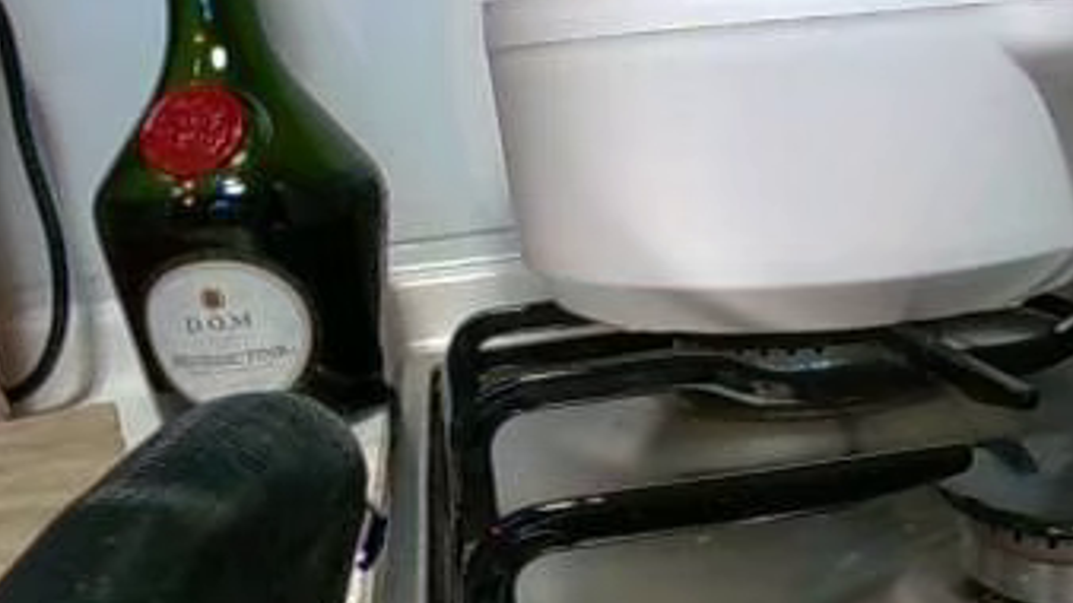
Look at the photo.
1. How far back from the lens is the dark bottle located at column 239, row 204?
about 42.8 cm
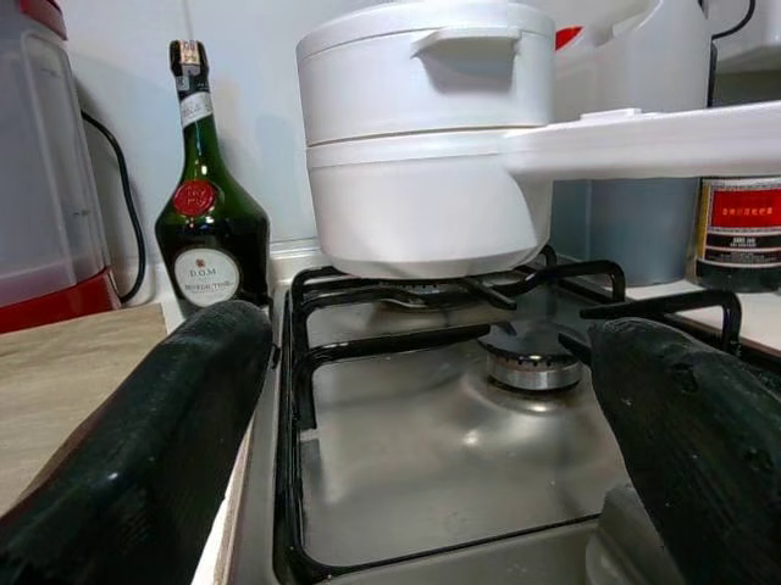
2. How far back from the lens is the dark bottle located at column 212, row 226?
about 42.4 cm
